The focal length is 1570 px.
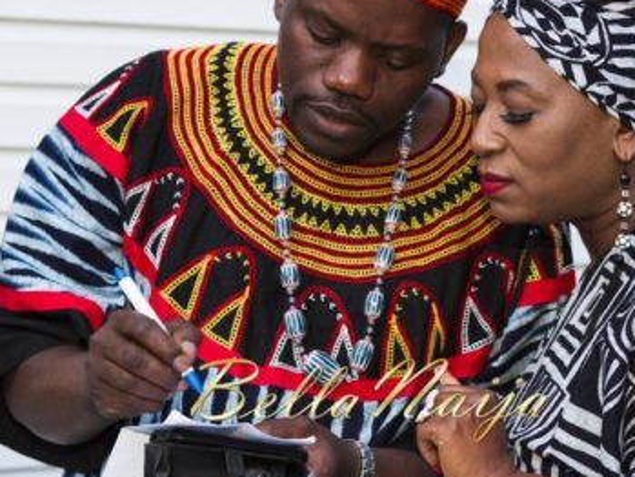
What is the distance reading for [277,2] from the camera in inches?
104

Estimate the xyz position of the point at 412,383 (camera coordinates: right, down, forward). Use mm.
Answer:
(154, 236, 2558)

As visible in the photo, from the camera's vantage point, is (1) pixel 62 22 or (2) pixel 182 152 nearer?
(2) pixel 182 152

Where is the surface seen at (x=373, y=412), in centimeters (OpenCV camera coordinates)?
(9, 28, 256)

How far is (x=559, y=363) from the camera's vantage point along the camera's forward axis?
226 centimetres

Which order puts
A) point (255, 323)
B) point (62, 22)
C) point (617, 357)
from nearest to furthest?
point (617, 357), point (255, 323), point (62, 22)

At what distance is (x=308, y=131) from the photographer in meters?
2.53

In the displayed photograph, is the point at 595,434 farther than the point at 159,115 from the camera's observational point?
No

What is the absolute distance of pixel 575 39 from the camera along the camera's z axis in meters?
2.18

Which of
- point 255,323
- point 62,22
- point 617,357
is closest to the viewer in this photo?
point 617,357

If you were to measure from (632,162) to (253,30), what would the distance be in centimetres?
247

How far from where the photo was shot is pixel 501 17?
229 centimetres

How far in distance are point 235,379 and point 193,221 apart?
263 mm

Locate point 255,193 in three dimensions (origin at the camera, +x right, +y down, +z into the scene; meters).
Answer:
(-0.10, -0.07, 2.58)

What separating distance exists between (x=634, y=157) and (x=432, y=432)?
19.7 inches

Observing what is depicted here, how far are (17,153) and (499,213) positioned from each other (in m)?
2.25

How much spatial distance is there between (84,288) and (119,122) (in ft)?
0.89

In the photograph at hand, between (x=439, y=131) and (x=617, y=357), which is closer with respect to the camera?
(x=617, y=357)

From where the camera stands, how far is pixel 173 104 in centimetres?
257

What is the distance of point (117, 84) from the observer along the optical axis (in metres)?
2.57

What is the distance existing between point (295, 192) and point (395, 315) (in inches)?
10.4

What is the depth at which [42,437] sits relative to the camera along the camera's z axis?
2.52m

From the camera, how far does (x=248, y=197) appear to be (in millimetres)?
2577
